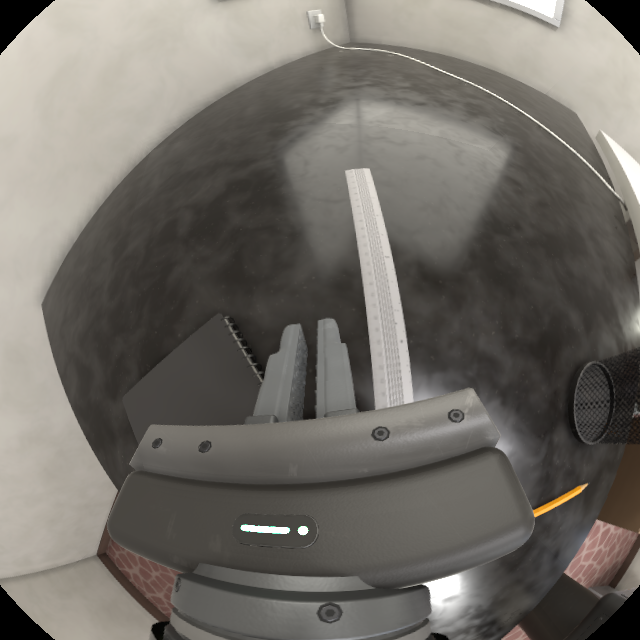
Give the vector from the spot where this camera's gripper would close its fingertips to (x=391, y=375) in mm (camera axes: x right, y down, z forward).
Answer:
(58, 32, 24)

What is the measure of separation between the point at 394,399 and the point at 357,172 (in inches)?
9.54

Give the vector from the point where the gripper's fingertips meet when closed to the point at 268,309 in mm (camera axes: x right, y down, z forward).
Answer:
(-40, -19, 59)

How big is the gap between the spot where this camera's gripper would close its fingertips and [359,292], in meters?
0.071

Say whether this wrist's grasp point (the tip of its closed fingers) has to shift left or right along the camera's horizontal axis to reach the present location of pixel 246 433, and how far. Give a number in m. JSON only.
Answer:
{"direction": "left", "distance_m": 0.017}

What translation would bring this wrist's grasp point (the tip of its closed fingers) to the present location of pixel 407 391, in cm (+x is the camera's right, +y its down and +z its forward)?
(6.9, 4.3, 1.8)

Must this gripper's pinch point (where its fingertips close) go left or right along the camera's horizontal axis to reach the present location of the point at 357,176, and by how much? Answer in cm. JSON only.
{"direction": "right", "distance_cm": 4.7}

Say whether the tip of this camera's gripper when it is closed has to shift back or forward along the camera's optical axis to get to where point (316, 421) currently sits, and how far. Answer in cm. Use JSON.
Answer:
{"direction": "back", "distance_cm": 8.8}

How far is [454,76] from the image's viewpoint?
0.361 metres

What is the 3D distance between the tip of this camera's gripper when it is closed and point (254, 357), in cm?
7.1

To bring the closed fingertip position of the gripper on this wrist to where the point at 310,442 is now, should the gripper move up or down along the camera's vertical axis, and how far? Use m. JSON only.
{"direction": "down", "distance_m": 0.022}

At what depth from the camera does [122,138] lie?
0.328 meters

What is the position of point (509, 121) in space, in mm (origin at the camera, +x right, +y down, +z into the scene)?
(375, -392, 279)

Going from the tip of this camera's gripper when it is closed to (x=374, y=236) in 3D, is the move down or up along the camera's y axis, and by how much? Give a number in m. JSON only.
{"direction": "up", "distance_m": 0.087}

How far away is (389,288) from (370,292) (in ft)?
0.054

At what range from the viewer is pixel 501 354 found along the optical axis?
0.169 metres

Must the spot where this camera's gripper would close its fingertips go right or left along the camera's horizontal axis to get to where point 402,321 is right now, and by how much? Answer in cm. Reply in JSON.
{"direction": "right", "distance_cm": 7.0}

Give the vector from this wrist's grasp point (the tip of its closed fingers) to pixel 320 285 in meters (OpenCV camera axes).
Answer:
(0.005, -0.039, 0.059)

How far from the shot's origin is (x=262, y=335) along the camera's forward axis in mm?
206
